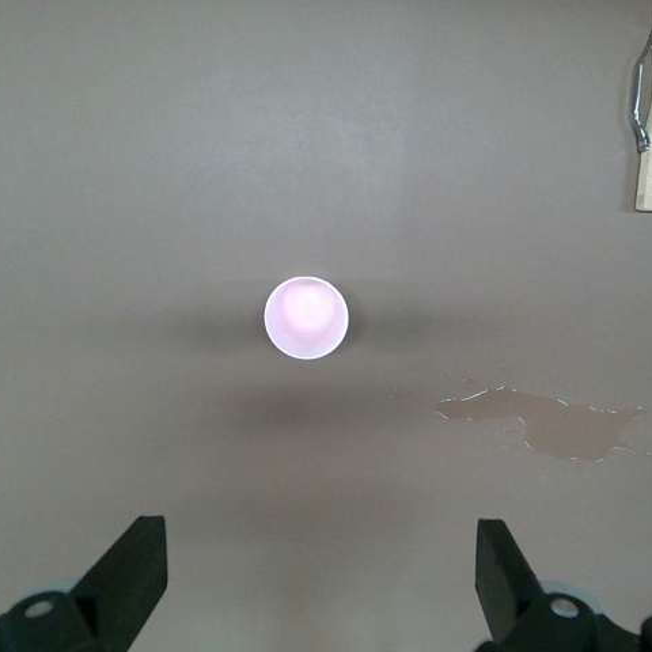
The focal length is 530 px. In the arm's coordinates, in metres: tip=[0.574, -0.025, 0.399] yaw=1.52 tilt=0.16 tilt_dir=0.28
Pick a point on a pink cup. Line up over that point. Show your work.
Pink cup: pixel (306, 311)
Where the gripper would land: (327, 300)
Error right in the picture ≈ -0.021 m
Error up in the picture ≈ -0.011 m
Picture right, in the arm's axes = (cos(yaw), sin(yaw)) = (cos(1.52), sin(1.52)) = (0.051, 0.999)
Picture up, in the arm's axes = (-sin(yaw), cos(yaw)) = (-0.999, 0.051)
Move = error right × picture right + error up × picture up = -0.021 × (0.051, 0.999) + (-0.011) × (-0.999, 0.051) = (0.010, -0.022) m
New position = tip + move = (0.574, -0.025) + (0.010, -0.022) = (0.584, -0.047) m
Distance to move = √(0.010² + (-0.022)²) = 0.024 m
Lined up to begin with (within 0.02 m)? 0.024 ≥ 0.02, so no
